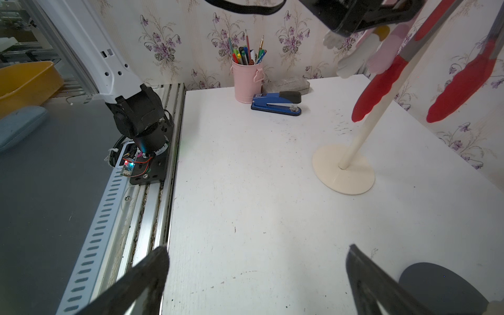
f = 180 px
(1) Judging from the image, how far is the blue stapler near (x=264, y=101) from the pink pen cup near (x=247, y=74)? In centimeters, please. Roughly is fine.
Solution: 9 cm
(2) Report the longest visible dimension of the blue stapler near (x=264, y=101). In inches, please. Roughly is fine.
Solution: 6 in
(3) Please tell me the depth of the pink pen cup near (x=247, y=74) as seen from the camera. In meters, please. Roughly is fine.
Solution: 0.52 m
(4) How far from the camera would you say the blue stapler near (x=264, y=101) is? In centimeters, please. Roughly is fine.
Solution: 54 cm
